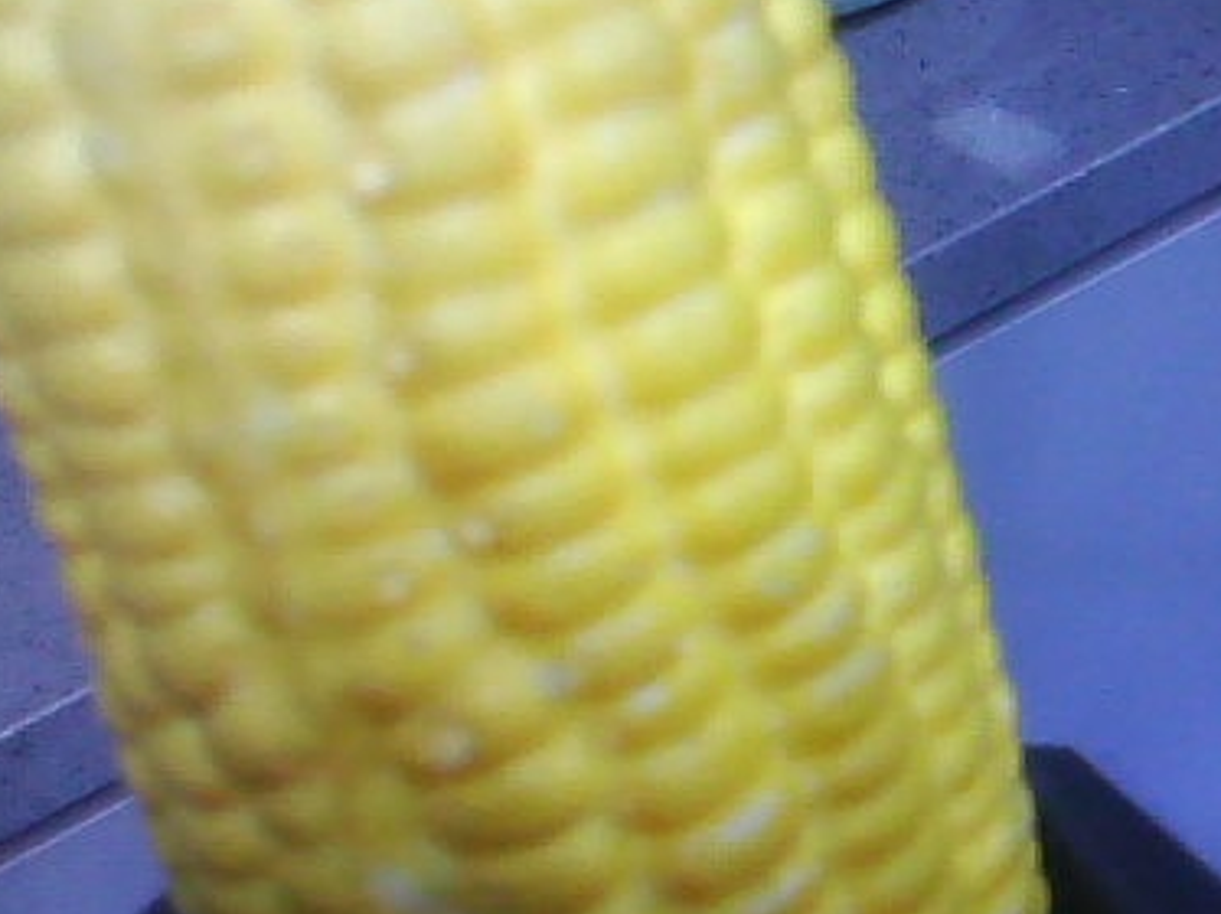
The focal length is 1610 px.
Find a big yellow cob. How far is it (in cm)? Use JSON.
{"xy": [386, 128], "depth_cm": 6.9}
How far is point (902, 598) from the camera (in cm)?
8.4
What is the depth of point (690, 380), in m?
0.07
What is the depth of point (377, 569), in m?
0.07
